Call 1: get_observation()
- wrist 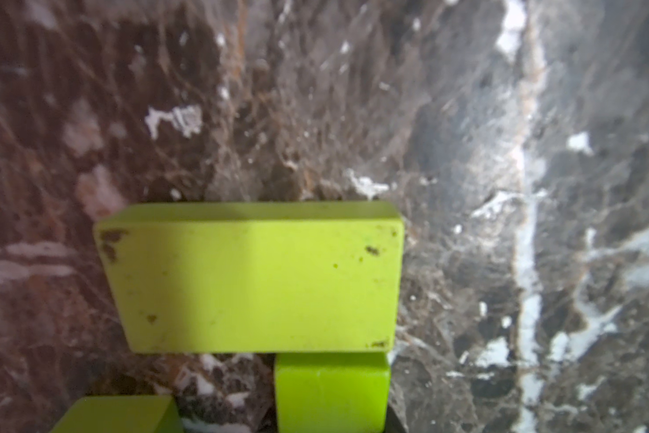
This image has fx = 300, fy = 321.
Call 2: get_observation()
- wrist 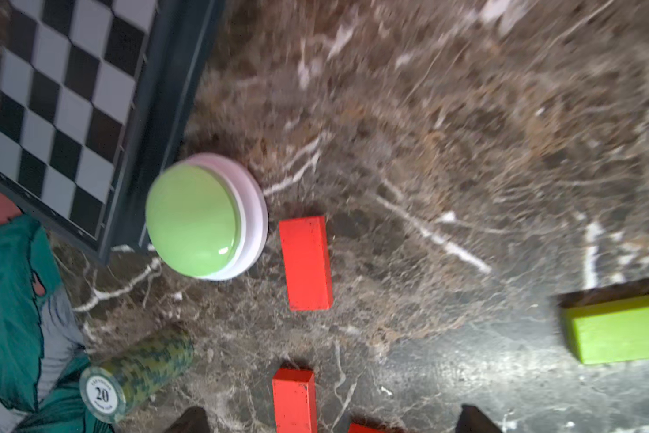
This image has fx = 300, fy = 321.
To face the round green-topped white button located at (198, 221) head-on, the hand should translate 3.4in to the left and 0.7in up.
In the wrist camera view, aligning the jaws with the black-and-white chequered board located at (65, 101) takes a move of 7.1in to the left and 3.3in up.
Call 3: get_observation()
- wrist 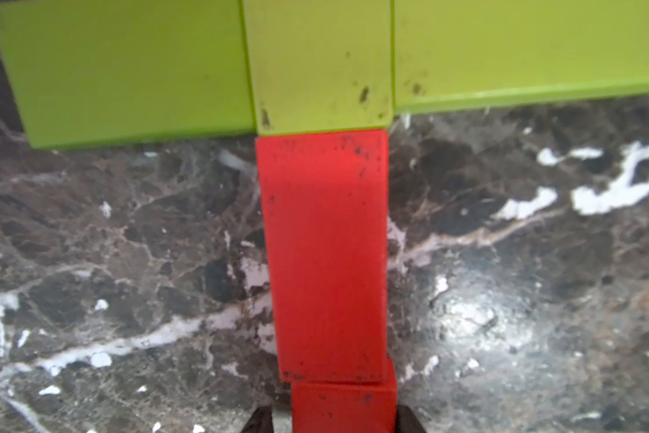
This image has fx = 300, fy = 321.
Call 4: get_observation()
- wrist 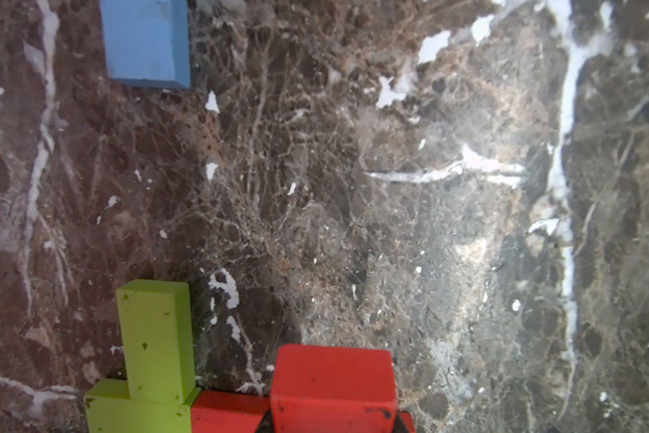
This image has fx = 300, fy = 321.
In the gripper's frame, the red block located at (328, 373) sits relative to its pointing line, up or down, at 1.1in up.
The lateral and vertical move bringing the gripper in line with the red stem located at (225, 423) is 2.3in to the left and 2.5in down.
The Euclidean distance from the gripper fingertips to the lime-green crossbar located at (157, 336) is 4.1in.
